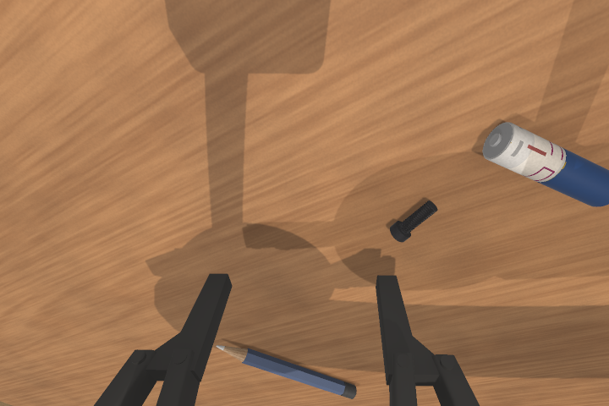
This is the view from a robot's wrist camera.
does the tool need to go right to center on the pencil
nope
aligned with the bolt within 0.02 m?
nope
aligned with the spot at pixel 422,247 within 0.03 m?
nope
How far ahead of the fingertips is the bolt, measured along the gripper's pointing direction, in meters? Just the number.
0.013
